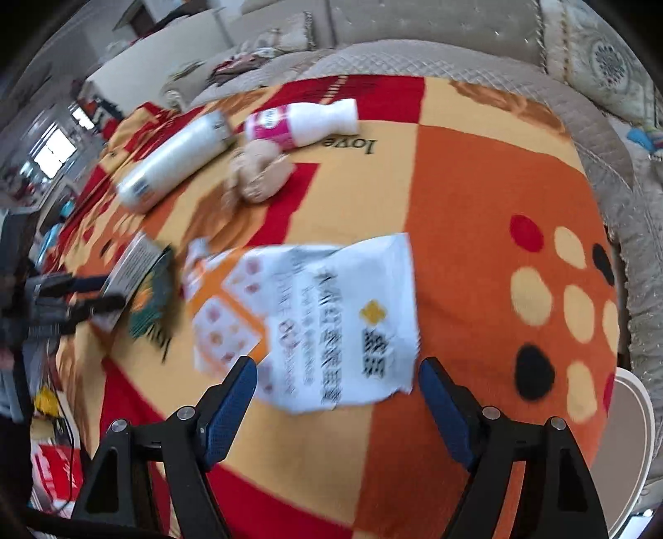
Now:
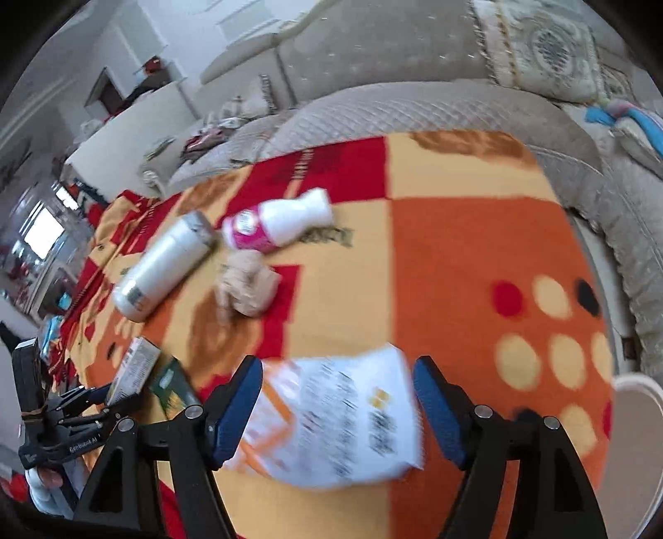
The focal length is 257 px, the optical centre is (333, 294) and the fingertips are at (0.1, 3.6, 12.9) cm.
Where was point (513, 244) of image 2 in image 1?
[539, 193]
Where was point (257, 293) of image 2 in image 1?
[269, 177]
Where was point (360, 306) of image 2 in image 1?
[374, 205]
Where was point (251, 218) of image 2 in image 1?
[277, 114]
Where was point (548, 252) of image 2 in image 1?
[571, 212]
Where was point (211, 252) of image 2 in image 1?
[226, 151]
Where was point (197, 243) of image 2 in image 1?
[215, 139]
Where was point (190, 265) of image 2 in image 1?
[203, 161]
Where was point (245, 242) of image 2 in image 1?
[265, 135]
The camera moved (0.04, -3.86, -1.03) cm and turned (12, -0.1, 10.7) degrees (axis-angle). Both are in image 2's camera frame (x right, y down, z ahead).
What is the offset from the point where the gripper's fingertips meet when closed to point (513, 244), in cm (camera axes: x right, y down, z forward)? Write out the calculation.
Same point in image 1: (539, 193)
Lens distortion: too large to triangulate
Depth by eye ≈ 17.1 cm
Right of the camera ≈ 14.9 cm
Down from the camera ≈ -4.1 cm
Offset = (right, down, depth) - fingertips = (14.9, -4.1, 17.1) - (0.1, 3.6, 12.9) = (14.8, -7.7, 4.2) cm
Would closing now pinch that exact spot? no
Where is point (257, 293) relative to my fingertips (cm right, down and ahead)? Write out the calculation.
Same point in image 1: (269, 177)
Lens distortion: too large to triangulate
Depth by eye ≈ 20.5 cm
Right of the camera ≈ -6.3 cm
Down from the camera ≈ -0.1 cm
Offset = (right, down, depth) - fingertips = (-6.3, -0.1, 20.5) - (0.1, 3.6, 12.9) = (-6.4, -3.7, 7.6) cm
Would closing now pinch that exact spot? no
